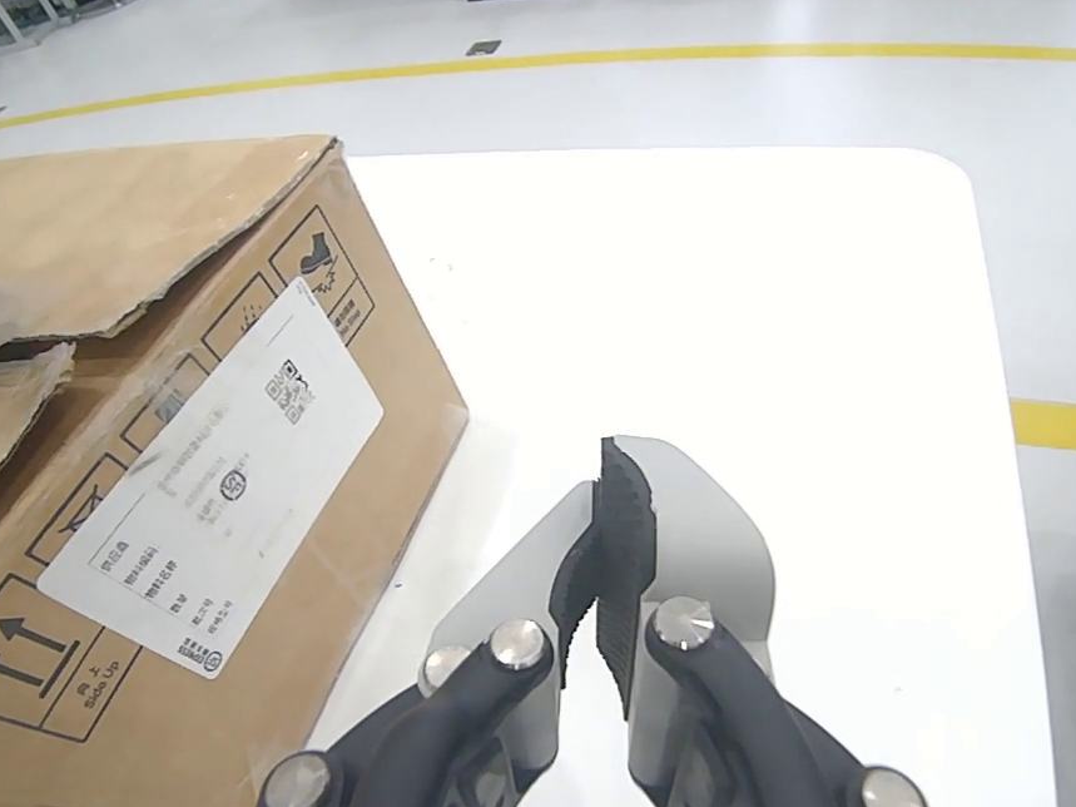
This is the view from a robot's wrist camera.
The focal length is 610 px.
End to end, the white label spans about 13 centimeters.
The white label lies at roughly 20 centimeters from the camera.
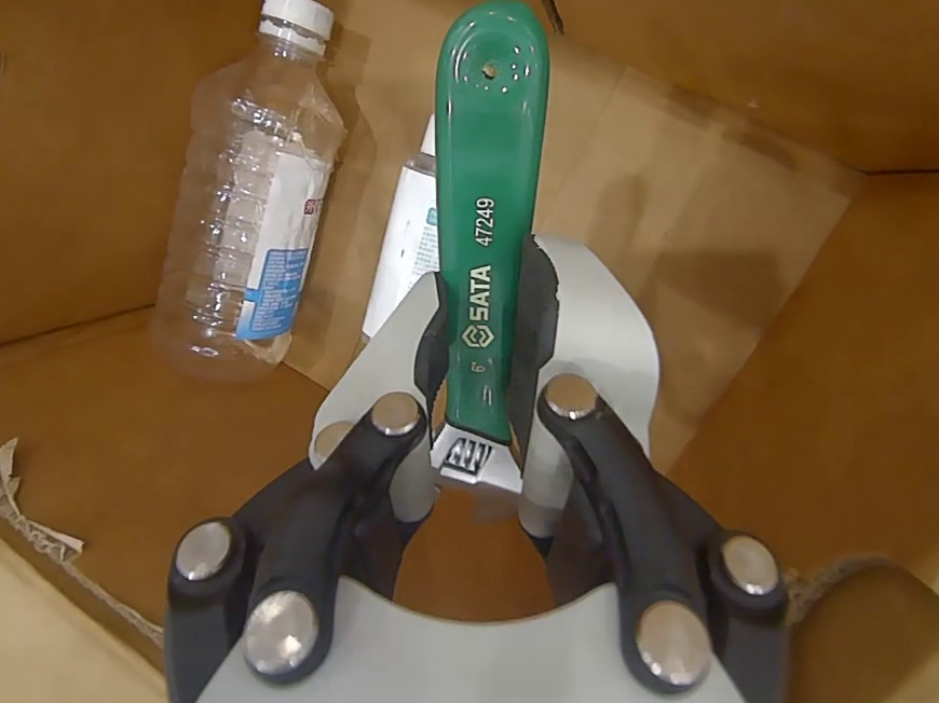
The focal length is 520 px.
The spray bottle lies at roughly 23 centimeters from the camera.
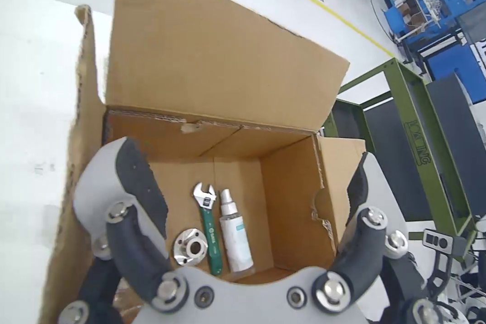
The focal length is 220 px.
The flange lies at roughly 33 centimeters from the camera.
